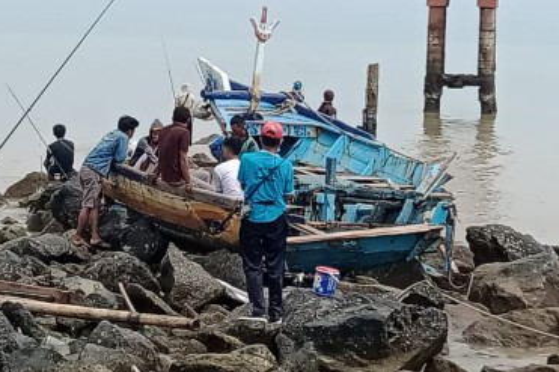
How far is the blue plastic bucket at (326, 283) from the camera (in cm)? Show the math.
Opposite edges: (326, 266), (326, 297)
Physical size ≈ 29.1 cm
Size in the image = 297 - 266 = 31 px
Focal length ≈ 1260 px
Depth = focal length * physical size / size in the image = 1260 * 29.1 / 31 = 1182.8 cm
